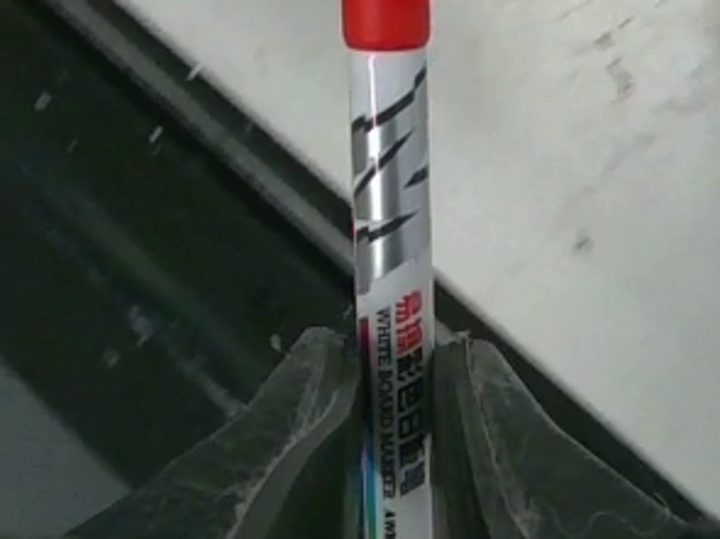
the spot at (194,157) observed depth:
319 mm.
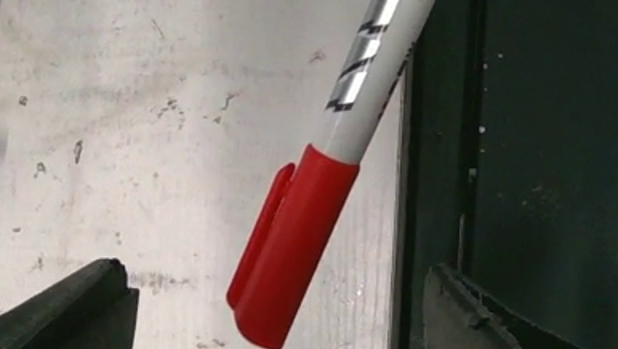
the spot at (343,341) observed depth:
274 mm.
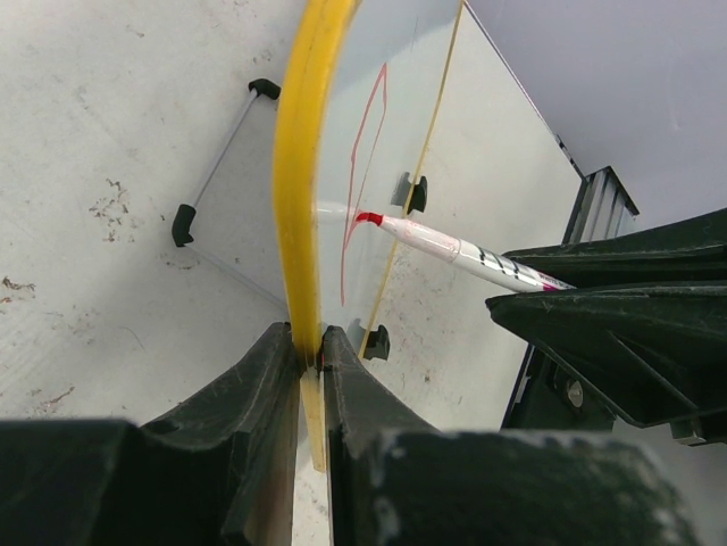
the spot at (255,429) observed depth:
71 mm.
